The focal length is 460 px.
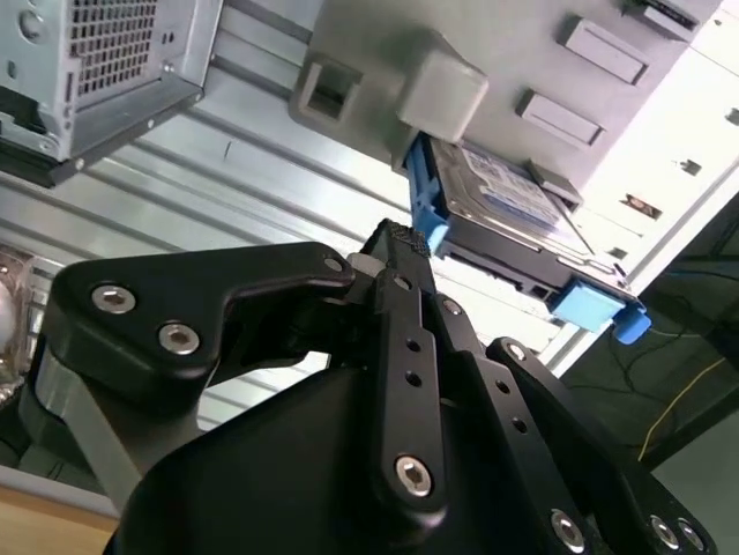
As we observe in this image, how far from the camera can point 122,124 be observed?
22.1 cm

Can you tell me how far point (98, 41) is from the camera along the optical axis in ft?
0.63

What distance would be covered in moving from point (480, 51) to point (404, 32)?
0.05m

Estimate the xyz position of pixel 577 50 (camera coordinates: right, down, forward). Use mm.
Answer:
(130, -138, 279)

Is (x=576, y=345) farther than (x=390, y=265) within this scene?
Yes

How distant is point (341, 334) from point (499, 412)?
0.04m

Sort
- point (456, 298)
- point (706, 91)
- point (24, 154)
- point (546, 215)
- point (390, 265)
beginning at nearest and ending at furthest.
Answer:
point (390, 265), point (24, 154), point (546, 215), point (706, 91), point (456, 298)

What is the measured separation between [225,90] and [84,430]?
11.58 inches

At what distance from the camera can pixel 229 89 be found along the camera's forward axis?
12.47 inches

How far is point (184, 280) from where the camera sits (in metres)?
0.09

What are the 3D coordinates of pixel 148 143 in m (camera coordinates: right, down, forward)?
(-0.164, -0.097, 0.340)

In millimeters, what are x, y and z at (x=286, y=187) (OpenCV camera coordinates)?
(-62, -66, 354)

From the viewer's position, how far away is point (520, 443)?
8.2 cm

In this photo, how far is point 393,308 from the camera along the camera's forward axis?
11.0cm

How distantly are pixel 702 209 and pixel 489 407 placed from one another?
1.168 feet

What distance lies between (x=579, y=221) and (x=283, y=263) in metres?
0.32

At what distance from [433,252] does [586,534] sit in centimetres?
13.5

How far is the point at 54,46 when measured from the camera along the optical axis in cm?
14.9

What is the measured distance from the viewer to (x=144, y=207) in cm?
36.8

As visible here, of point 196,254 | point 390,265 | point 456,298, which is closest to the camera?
point 196,254

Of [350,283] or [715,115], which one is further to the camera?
[715,115]

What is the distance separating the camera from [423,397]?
83 millimetres

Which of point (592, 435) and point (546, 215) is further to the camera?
point (546, 215)
